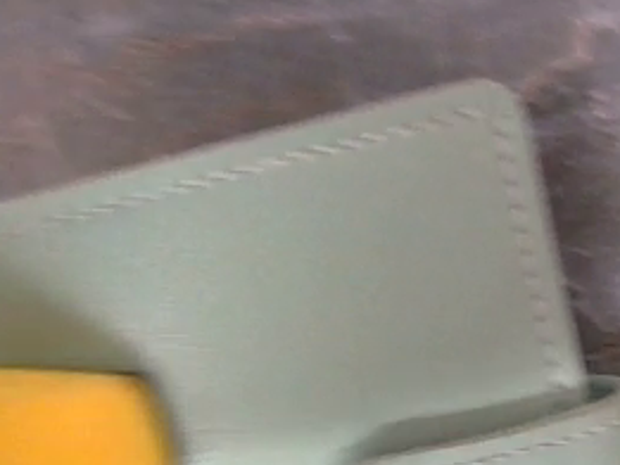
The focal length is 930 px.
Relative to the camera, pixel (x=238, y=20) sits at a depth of 14.7 cm.
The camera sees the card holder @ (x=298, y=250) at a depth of 11.2 cm.
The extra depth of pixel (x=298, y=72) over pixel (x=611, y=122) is 2.5 cm.
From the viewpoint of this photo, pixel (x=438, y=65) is 13.0 cm away.
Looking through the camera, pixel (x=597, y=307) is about 12.5 cm away.
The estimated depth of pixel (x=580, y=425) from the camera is 11.2 cm.
